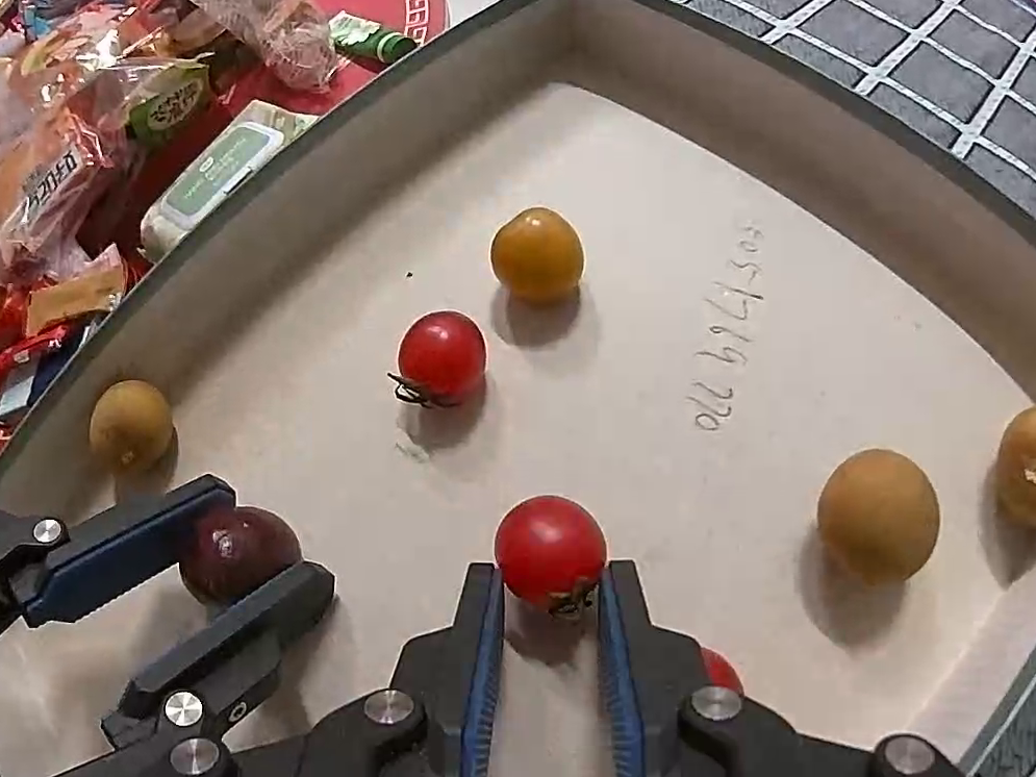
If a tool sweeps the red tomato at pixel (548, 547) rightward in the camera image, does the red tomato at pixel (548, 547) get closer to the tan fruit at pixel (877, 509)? yes
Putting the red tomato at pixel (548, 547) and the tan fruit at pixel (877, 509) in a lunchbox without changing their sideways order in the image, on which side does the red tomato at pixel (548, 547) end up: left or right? left
